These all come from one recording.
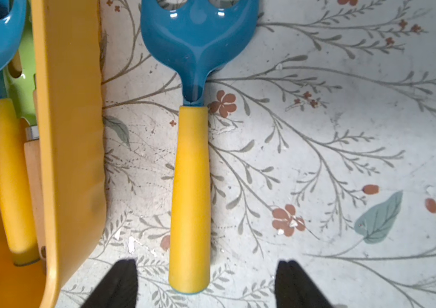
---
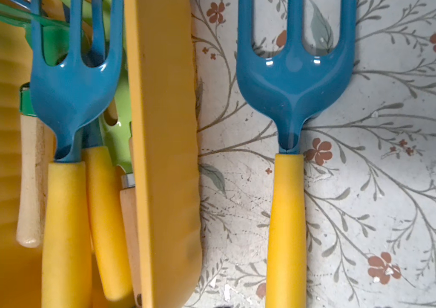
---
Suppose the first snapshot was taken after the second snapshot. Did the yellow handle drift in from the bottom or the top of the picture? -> the bottom
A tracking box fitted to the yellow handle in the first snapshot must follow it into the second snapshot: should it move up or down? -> down
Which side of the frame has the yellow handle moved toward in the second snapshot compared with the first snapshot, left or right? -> right
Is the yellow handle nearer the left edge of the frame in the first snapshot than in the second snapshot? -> yes
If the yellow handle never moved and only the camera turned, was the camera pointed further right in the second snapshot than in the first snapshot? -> no
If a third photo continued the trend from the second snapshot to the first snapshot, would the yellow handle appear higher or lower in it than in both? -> higher
